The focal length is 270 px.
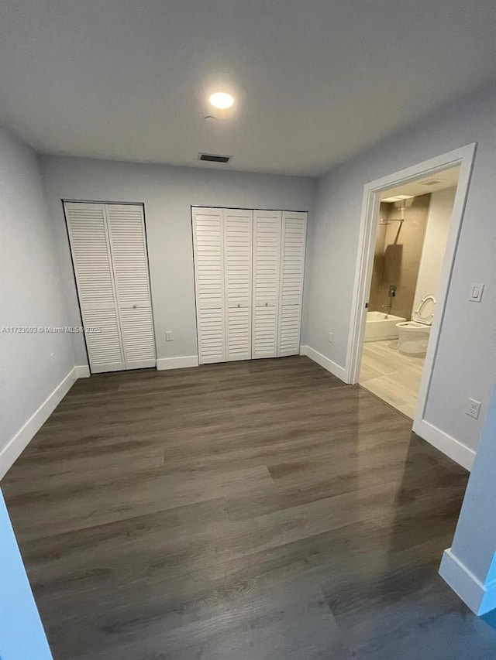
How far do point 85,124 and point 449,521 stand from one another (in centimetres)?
360

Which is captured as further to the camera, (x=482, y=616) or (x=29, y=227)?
(x=29, y=227)

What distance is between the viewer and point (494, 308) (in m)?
1.65

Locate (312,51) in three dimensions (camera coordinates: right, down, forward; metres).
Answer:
(0.32, -1.38, 1.33)

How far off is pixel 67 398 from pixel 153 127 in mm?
2661

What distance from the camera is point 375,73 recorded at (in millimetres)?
1492

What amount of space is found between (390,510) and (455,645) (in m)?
0.58

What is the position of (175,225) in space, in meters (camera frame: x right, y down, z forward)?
(-0.86, -1.23, 3.19)

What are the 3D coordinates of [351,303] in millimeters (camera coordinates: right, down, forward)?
(1146, -292, 2990)

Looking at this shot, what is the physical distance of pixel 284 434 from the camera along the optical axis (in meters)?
2.26

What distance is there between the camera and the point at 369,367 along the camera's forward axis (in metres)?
3.68

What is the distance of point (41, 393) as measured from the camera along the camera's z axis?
242 centimetres

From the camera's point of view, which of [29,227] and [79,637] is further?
[29,227]

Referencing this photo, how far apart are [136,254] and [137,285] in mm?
361

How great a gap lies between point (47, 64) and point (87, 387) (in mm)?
2726

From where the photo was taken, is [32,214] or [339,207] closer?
[32,214]

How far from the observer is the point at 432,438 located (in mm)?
2139

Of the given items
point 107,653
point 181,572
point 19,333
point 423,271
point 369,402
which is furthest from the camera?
point 423,271

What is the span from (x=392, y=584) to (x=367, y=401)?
1693 mm

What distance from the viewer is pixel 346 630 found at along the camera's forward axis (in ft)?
3.51

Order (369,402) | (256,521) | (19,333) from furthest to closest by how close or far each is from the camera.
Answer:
(369,402)
(19,333)
(256,521)

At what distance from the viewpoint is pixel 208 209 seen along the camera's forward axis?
3230 mm

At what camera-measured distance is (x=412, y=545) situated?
1.39 metres
